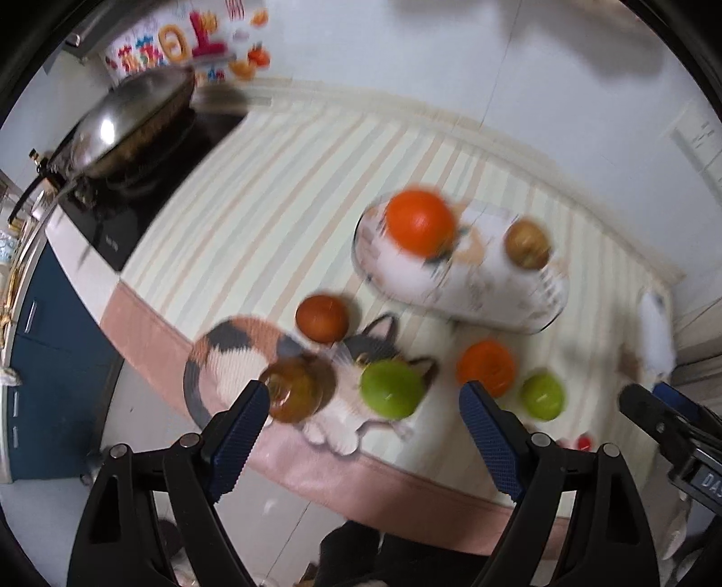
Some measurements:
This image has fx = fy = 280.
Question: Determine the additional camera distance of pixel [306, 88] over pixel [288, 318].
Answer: 92 mm

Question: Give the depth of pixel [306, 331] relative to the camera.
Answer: 258 mm

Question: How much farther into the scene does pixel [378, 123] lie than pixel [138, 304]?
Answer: 94 mm

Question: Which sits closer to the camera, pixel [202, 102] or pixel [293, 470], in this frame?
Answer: Pixel [293, 470]

